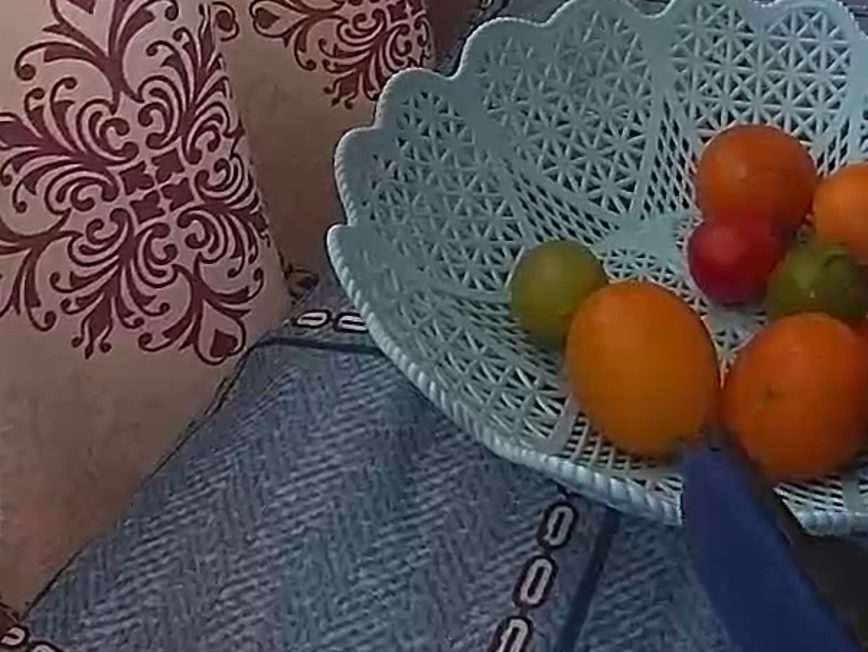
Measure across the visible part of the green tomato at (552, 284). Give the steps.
True span ≈ 2.7 cm
Edge pixels: (522, 326), (582, 245)
Apparent span = √((582 - 522)² + (326 - 245)²) = 101 px
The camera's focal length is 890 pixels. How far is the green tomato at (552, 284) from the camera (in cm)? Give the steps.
Depth = focal length × true span / apparent span = 890 × 2.7 / 101 = 23.8 cm
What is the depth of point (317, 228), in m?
0.451
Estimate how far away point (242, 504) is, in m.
0.213
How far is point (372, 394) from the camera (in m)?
0.238
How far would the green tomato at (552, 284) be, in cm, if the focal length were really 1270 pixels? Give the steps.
Depth = focal length × true span / apparent span = 1270 × 2.7 / 101 = 34.0 cm
